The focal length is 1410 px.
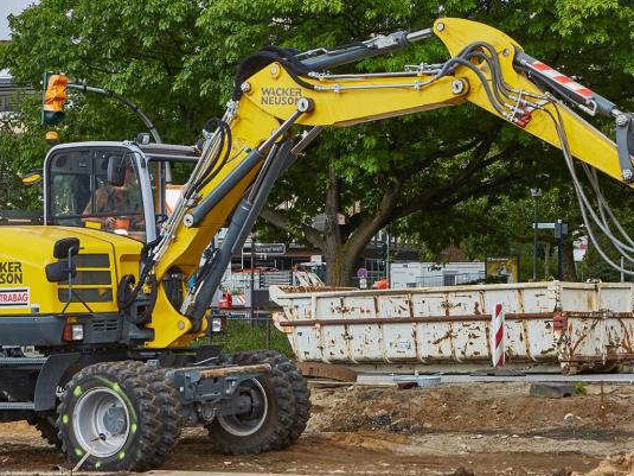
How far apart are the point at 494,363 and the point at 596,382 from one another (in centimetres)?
235

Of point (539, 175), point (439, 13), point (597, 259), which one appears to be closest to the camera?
point (439, 13)

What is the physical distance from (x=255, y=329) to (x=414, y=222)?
7408 millimetres

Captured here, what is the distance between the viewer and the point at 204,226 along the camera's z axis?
43.8 feet

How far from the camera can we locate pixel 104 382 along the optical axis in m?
12.4

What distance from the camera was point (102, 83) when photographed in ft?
96.4

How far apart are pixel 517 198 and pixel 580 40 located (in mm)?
8680

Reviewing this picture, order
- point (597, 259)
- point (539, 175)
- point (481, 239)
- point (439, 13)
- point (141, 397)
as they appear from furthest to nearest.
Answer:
point (597, 259)
point (481, 239)
point (539, 175)
point (439, 13)
point (141, 397)

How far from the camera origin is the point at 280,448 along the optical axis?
13700 millimetres

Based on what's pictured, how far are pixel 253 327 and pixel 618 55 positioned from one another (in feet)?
30.5

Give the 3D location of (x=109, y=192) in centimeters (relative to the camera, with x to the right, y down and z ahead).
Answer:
(-201, -44, 1380)

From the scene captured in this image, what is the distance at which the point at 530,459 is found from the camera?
13.5 m

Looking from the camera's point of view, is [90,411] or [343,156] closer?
[90,411]

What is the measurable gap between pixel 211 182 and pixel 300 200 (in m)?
19.0

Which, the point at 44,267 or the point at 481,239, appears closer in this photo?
the point at 44,267

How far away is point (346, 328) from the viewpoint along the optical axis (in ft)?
73.3

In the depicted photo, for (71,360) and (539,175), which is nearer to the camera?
(71,360)

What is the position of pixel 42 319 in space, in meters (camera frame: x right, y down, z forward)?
(-2.52, 0.75, 13.09)

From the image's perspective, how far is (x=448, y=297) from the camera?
70.7 ft

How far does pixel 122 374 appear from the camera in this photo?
40.3 feet

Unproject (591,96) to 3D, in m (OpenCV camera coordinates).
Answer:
(2.20, -1.13, 11.20)

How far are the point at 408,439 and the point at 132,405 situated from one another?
4.06 meters

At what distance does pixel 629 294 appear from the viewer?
71.2 ft
